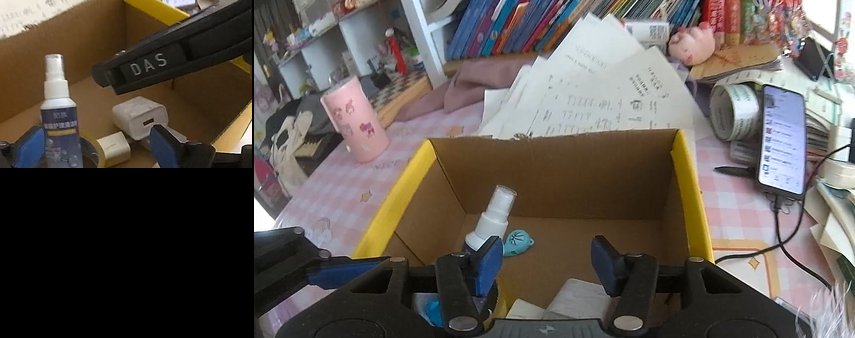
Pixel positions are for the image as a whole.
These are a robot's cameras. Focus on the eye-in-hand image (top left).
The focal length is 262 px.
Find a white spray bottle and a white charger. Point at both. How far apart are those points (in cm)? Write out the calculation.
White spray bottle: pixel (59, 106), depth ~ 22.6 cm
White charger: pixel (139, 117), depth ~ 25.7 cm
Offset in the image plane ~ 7.7 cm
Depth offset = 25.7 - 22.6 = 3.1 cm
Total distance = sqrt(offset in the image plane**2 + depth offset**2) = sqrt(7.7**2 + 3.1**2) = 8.3 cm
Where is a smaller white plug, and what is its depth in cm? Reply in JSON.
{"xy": [114, 148], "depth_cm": 25.3}
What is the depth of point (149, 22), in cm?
31.3
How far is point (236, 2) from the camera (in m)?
0.09
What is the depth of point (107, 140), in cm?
26.0
